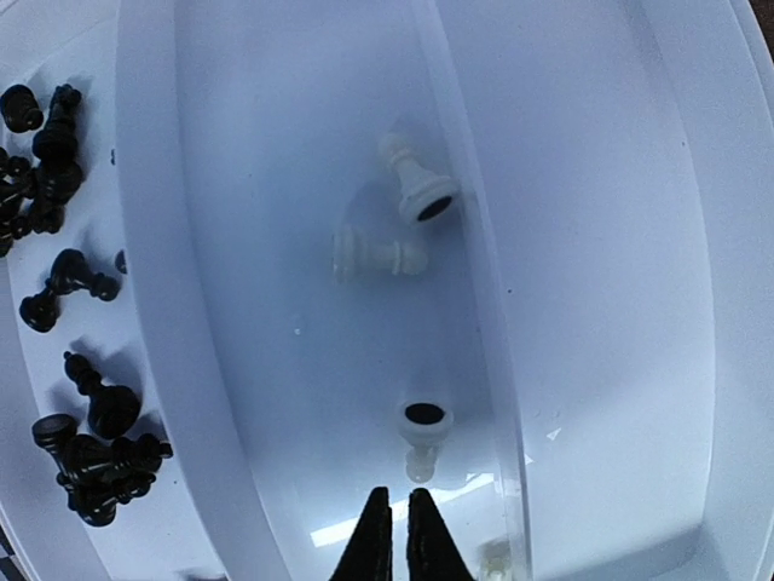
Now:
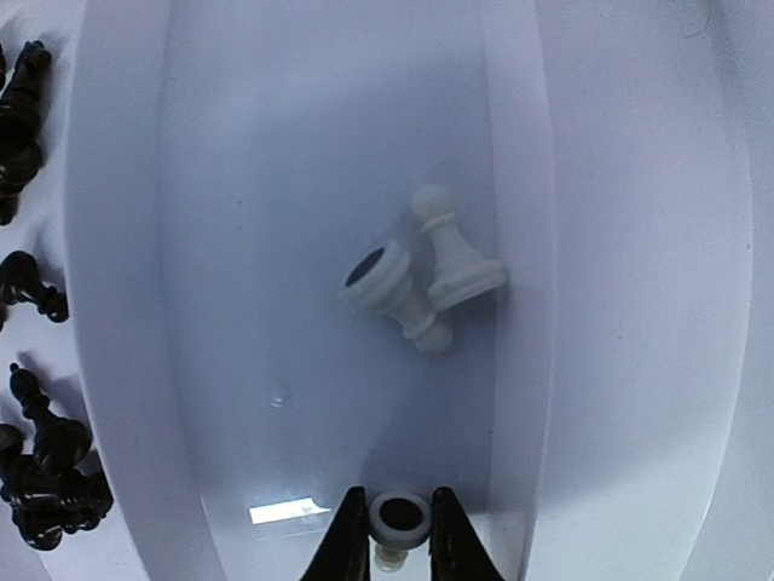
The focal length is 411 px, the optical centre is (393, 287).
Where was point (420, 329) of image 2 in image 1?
[400, 243]
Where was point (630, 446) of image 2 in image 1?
[616, 333]
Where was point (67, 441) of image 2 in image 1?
[116, 403]
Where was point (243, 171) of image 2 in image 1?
[248, 151]
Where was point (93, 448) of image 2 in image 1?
[143, 412]
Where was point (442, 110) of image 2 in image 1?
[391, 79]
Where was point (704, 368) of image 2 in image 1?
[670, 254]
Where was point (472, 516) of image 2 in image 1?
[480, 418]
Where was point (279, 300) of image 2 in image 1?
[288, 243]
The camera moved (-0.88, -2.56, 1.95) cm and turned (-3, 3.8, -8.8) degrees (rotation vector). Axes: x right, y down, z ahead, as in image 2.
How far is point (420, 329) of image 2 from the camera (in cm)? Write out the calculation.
Match in image 1: (400, 243)
Lens distortion: small
With the camera's turn undone = (400, 243) rotated by (3, -3.8, 8.8) degrees = (381, 221)
Shift in y = 221 - 329 = -108 px
Pixels from centre = 221 - 287 = -66 px
Depth = (focal length · move down - pixels from centre · move ahead) / shift = (411 · (-2.56) - (-66) · 1.95) / (-108) = (-1052.16 - (-128.7)) / (-108) = -923.46 / (-108) = 8.6 cm
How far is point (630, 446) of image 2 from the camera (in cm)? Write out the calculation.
Match in image 1: (616, 333)
Lens distortion: too large to triangulate
Depth ≈ 9.2 cm
